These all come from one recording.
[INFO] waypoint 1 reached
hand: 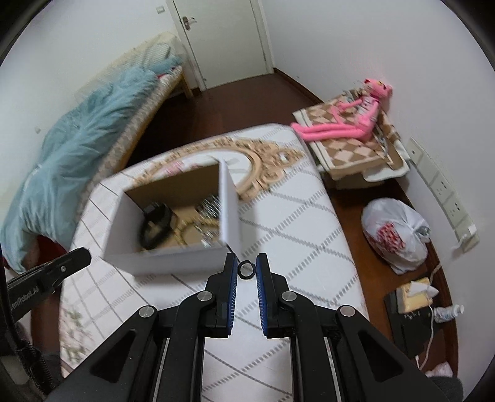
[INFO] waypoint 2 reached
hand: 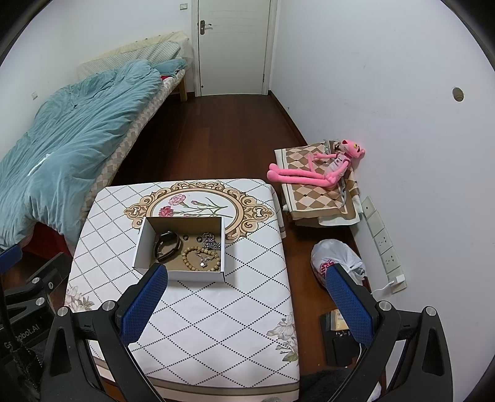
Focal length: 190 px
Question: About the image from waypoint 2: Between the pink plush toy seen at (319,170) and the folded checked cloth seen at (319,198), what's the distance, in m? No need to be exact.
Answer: 0.20 m

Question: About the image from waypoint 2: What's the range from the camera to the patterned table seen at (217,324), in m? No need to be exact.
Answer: 0.32 m

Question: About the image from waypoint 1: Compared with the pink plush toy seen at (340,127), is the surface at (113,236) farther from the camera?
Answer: no

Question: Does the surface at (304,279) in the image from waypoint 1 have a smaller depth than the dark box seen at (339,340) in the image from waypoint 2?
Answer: yes

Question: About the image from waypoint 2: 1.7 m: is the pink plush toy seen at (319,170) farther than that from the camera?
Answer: no

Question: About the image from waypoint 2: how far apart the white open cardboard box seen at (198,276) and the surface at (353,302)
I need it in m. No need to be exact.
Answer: 0.31 m

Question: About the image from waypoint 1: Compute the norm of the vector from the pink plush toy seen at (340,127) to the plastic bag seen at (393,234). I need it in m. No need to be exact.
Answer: 0.47 m

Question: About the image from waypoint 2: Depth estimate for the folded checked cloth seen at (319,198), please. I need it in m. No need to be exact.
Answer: 0.82 m

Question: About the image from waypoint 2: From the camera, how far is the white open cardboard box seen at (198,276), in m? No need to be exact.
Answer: 0.33 m

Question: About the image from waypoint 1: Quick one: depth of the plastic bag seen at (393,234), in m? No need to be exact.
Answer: 0.43 m

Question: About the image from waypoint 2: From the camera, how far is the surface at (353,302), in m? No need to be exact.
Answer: 0.07 m

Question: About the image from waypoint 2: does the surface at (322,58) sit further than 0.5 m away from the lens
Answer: yes

